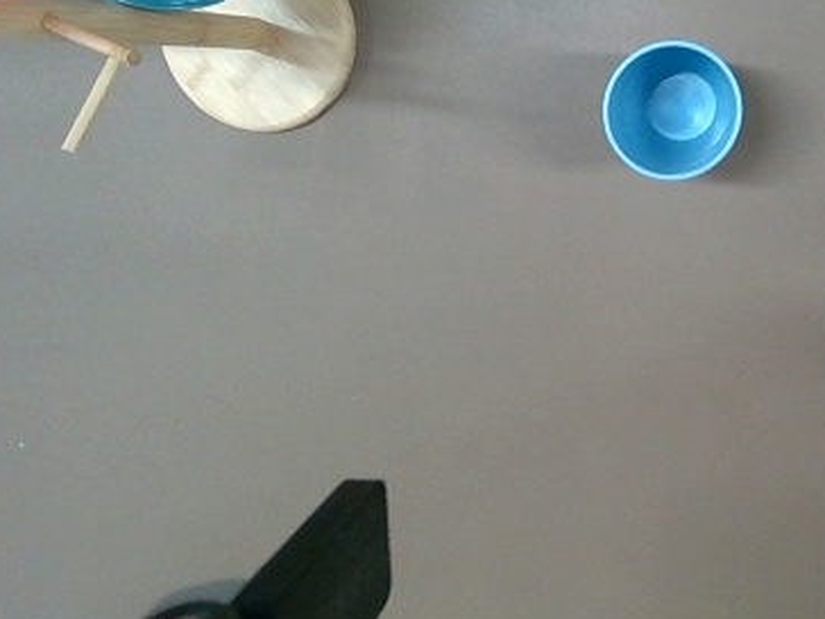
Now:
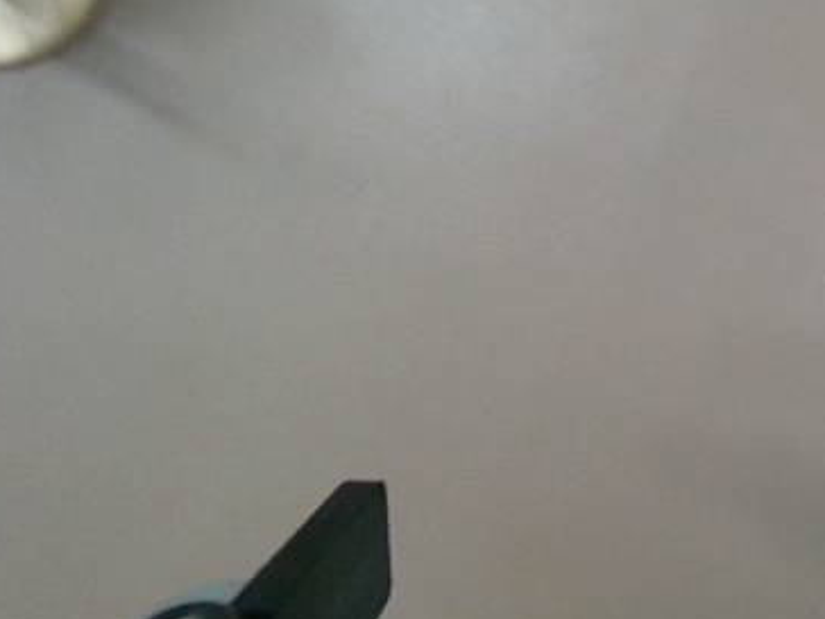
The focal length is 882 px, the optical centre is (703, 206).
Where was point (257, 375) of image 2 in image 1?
[613, 294]
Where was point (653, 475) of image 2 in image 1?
out of view
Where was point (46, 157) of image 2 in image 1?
[372, 182]
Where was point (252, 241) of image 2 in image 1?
[566, 186]
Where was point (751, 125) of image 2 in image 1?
out of view
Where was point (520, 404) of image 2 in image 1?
out of view
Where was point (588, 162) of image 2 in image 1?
[822, 8]
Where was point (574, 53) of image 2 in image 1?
out of view
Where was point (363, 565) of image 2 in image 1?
on the gripper
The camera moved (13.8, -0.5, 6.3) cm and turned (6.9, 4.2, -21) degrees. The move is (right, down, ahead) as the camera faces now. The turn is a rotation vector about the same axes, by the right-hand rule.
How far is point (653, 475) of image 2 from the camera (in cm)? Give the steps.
Match in image 1: out of view, so can't triangulate
Estimated depth ≈ 55.0 cm
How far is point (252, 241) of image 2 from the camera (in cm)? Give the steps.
Match in image 1: (566, 186)
Lens distortion: small
With the camera's turn undone = (566, 186) rotated by (-6.9, -4.2, 21) degrees = (497, 230)
Parallax in x = 497 - 252 = 245 px
Pixels from centre = 497 - 703 = -206 px
Depth = (focal length · move right - pixels from centre · move ahead) / parallax = (882 · 13.8 - (-206) · 6.3) / 245 = (12171.6 - (-1297.8)) / 245 = 13469.4 / 245 = 55.0 cm
